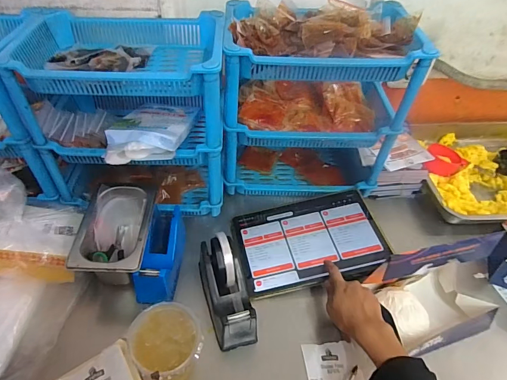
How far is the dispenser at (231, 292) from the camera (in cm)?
53.3
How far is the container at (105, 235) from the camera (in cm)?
58.9
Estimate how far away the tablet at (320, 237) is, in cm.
62.3
